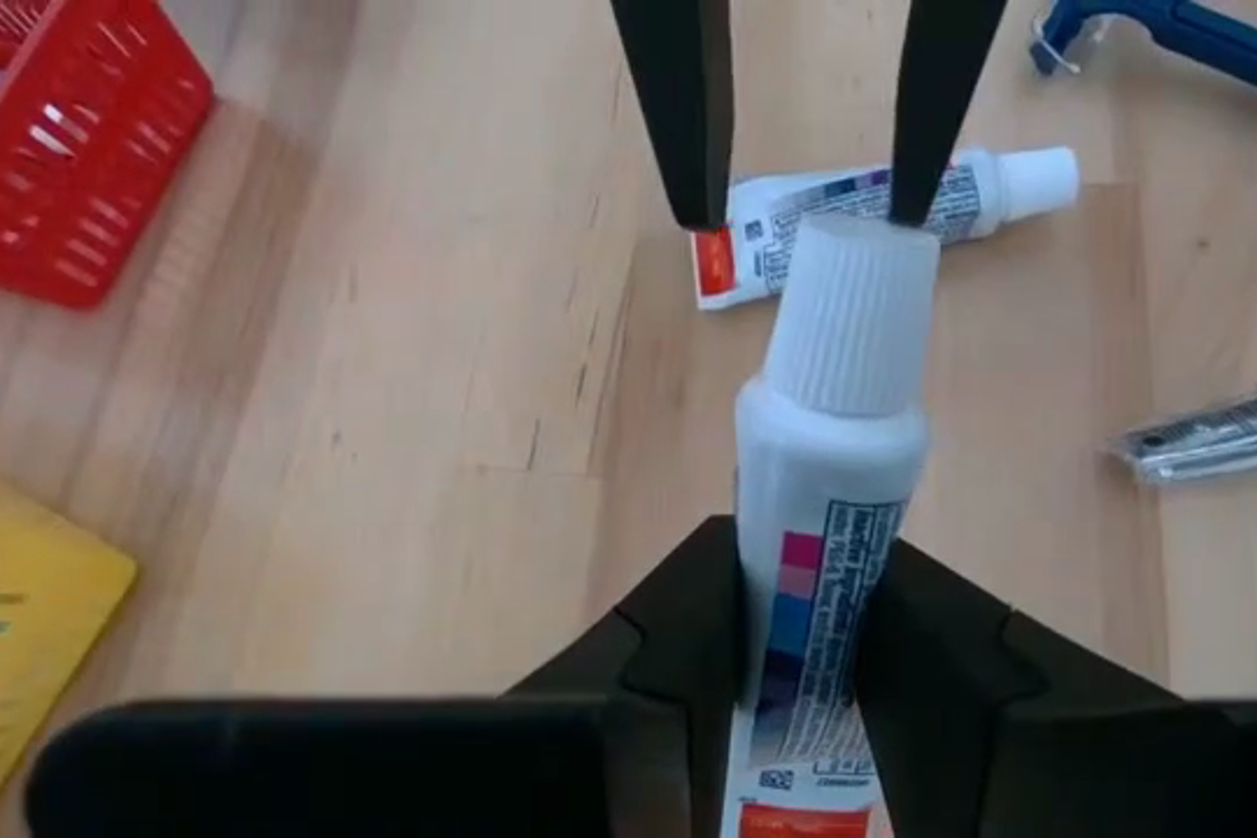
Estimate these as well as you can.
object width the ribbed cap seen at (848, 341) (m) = 0.015
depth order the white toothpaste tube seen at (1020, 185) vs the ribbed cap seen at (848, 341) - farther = white toothpaste tube
